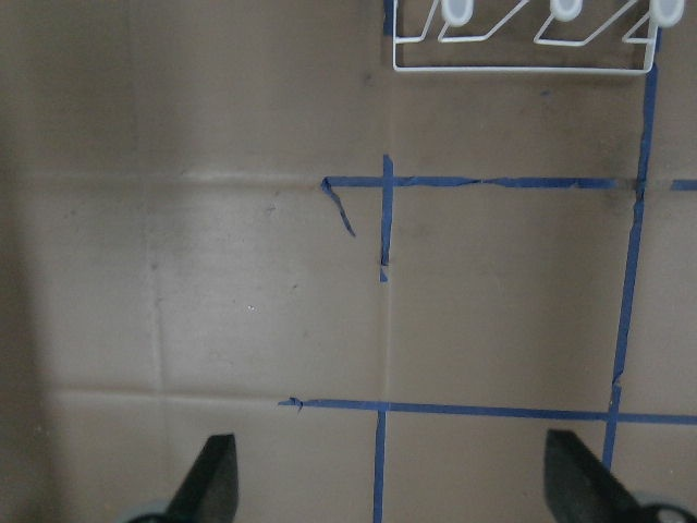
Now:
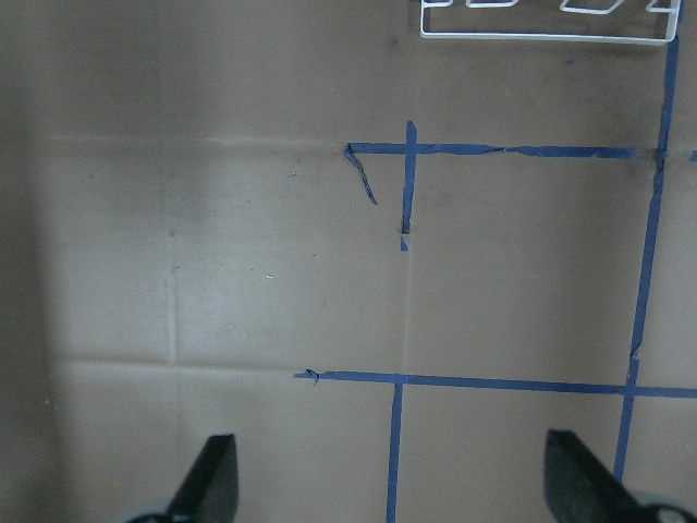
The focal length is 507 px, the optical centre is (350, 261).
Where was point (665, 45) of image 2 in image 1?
[643, 75]
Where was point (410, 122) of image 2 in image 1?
[385, 156]
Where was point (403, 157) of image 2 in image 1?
[380, 190]
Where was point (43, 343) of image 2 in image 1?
[33, 374]
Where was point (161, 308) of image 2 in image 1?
[146, 340]
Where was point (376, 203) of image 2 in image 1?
[354, 235]
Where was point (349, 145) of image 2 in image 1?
[325, 179]
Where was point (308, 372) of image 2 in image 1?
[292, 399]
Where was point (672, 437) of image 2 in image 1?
[655, 463]
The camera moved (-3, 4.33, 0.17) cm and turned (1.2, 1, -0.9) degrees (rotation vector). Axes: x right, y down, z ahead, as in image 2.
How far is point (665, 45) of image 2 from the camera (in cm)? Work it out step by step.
Match in image 1: (643, 75)
Lens distortion: small
With the camera's turn undone = (643, 75) rotated by (-1.2, -1, 0.9) degrees = (632, 93)
Disparity in y = 93 - 45 = 48 px
Pixels from centre = 93 - 261 = -168 px
Depth = (focal length * move down - pixels from centre * move ahead) / disparity = (507 * 4.33 - (-168) * 0.17) / 48 = (2195.31 - (-28.56)) / 48 = 2223.87 / 48 = 46.3 cm
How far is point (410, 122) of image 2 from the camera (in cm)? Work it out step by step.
Match in image 1: (385, 156)
Lens distortion: small
With the camera's turn undone = (385, 156) rotated by (-1.2, -1, 0.9) degrees = (378, 168)
Disparity in y = 168 - 122 = 46 px
Pixels from centre = 168 - 261 = -93 px
Depth = (focal length * move down - pixels from centre * move ahead) / disparity = (507 * 4.33 - (-93) * 0.17) / 46 = (2195.31 - (-15.81)) / 46 = 2211.12 / 46 = 48.1 cm
